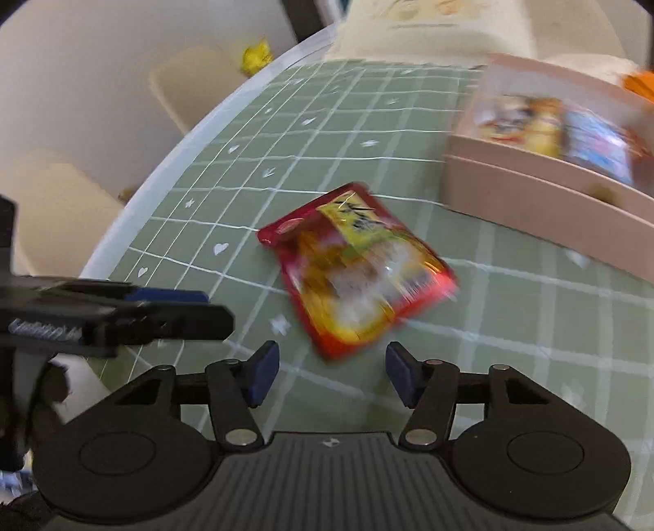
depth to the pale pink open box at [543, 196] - 0.14 metres
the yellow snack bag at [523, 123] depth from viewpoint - 0.17 metres
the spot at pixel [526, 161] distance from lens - 0.13 metres
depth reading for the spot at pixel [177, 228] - 0.30 metres
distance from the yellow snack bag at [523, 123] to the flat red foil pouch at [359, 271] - 0.16 metres
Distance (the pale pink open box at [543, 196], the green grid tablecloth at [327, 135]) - 0.23 metres
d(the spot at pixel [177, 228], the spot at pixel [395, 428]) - 0.28 metres
